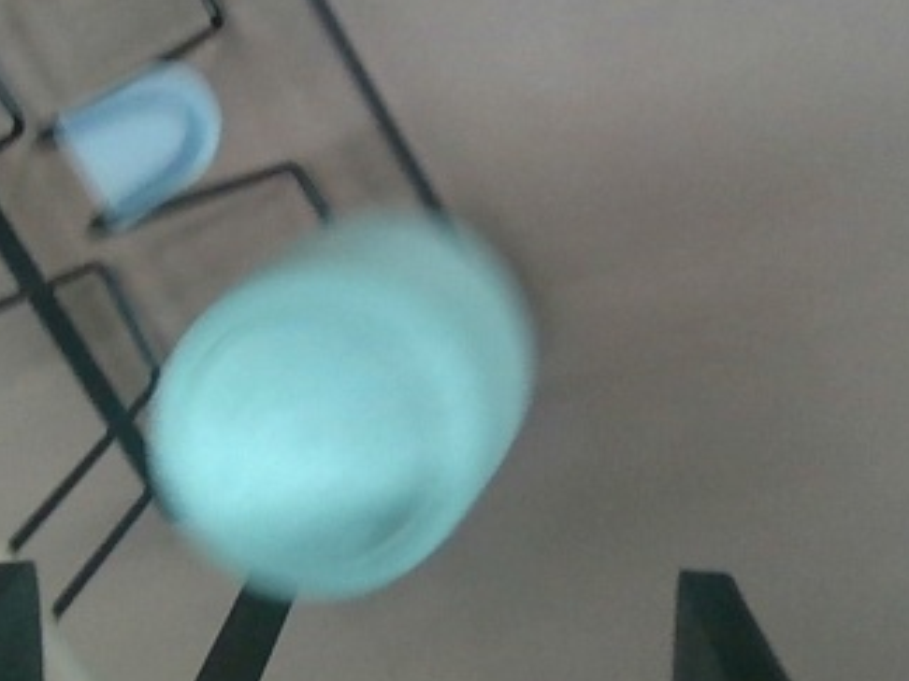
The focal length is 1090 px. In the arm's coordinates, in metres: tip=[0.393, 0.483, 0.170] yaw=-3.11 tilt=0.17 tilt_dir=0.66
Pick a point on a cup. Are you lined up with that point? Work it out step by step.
Cup: pixel (346, 404)
Where the gripper would land: (427, 420)
Gap right in the picture ≈ -0.017 m
Gap up in the picture ≈ 0.004 m
Picture right, in the arm's axes = (cos(yaw), sin(yaw)) = (cos(-3.11), sin(-3.11)) = (-1.000, -0.032)
Picture up, in the arm's axes = (-sin(yaw), cos(yaw)) = (0.032, -1.000)
Move = gap right · picture right + gap up · picture up = -0.017 · (-1.000, -0.032) + 0.004 · (0.032, -1.000) = (0.017, -0.003) m
Goal = tip + move = (0.393, 0.483) + (0.017, -0.003) = (0.410, 0.480) m
Distance to move = √(0.017² + (-0.003)²) = 0.017 m
Lined up (within 0.02 m)? 0.017 < 0.02, so yes
